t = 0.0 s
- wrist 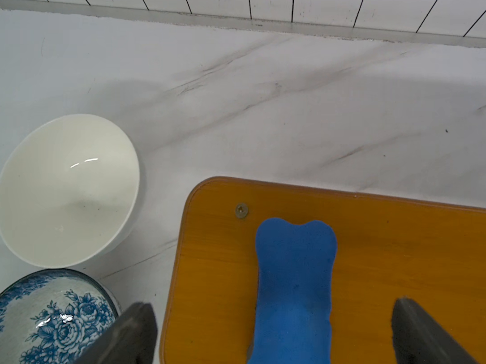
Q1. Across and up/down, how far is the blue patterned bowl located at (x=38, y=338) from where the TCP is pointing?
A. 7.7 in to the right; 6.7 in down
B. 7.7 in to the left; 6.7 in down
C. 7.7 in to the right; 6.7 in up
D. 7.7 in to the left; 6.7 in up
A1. B.

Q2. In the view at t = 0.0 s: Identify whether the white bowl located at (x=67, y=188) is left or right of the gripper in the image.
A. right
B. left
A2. B.

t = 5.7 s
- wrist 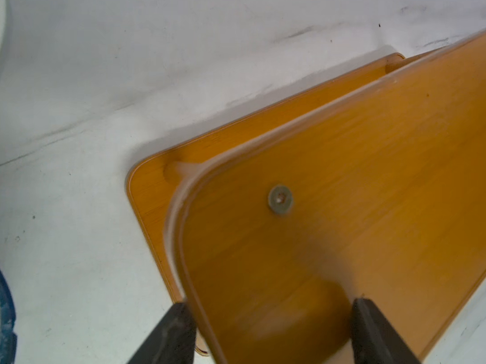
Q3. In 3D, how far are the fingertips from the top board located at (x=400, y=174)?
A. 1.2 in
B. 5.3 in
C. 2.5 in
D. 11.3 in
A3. C.

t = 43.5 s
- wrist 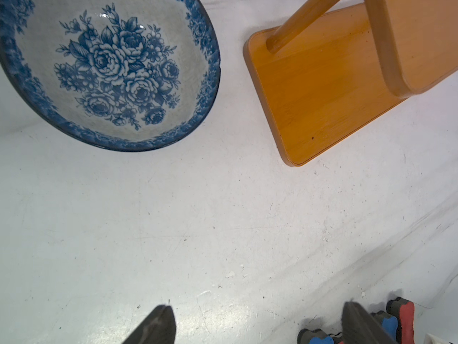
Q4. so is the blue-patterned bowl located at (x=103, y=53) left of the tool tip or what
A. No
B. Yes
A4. B.

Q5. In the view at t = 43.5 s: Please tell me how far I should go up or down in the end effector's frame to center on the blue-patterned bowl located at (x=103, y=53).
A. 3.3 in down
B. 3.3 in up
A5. B.

